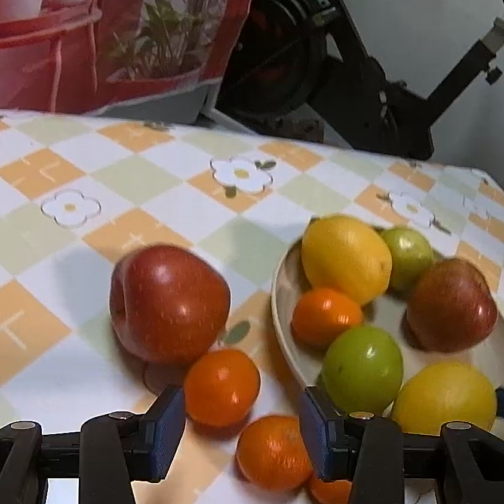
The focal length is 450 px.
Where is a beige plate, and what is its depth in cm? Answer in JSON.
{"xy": [497, 355], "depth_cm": 29.5}
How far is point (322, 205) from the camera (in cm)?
38.6
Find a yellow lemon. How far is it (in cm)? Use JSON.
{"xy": [344, 255], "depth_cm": 26.5}
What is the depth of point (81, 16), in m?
0.717
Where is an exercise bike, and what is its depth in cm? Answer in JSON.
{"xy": [281, 66], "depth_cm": 121.4}
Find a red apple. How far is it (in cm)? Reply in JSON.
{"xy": [168, 298], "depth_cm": 20.0}
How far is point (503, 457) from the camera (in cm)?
7.7
